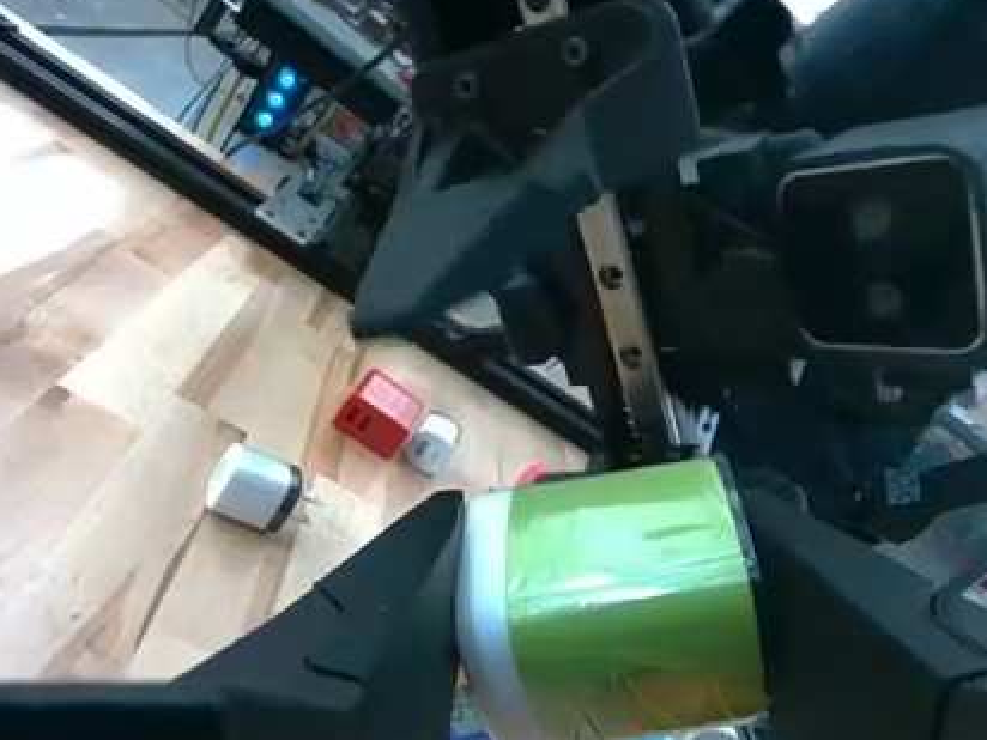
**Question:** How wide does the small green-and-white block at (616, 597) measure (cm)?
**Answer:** 3.4 centimeters.

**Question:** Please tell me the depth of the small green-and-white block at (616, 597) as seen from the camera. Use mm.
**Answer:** 86 millimeters.

